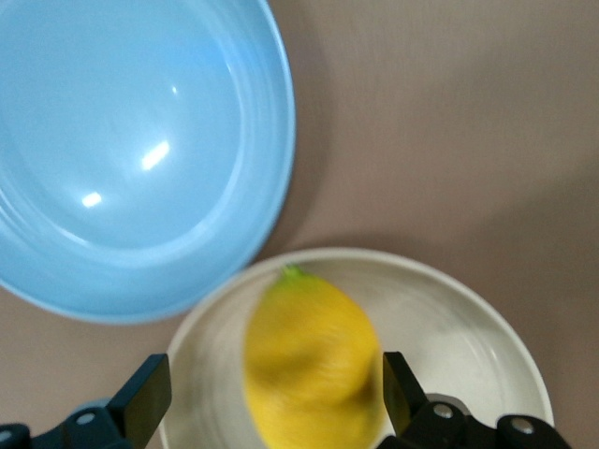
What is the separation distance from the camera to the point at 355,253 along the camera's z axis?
6.90 inches

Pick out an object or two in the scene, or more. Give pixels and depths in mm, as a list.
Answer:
- lemon (314, 366): 152 mm

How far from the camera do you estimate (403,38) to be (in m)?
0.16

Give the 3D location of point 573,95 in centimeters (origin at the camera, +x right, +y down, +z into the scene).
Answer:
(11.6, -5.6, 15.4)

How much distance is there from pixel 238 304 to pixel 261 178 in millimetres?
71

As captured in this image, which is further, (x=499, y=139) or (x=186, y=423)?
(x=186, y=423)

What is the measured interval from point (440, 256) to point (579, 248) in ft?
0.21

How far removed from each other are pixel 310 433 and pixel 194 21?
192 mm

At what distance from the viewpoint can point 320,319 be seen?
15.9 cm

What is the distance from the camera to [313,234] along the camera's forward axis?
186 millimetres

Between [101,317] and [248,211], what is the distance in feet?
0.33

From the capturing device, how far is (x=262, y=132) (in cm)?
17.5

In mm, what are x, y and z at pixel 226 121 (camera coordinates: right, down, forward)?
(-37, -51, 175)

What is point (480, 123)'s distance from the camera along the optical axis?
161mm

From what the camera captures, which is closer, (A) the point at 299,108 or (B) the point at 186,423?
(A) the point at 299,108

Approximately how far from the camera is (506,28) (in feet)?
0.49

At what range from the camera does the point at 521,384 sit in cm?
18.1

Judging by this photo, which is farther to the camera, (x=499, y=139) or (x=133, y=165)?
(x=133, y=165)
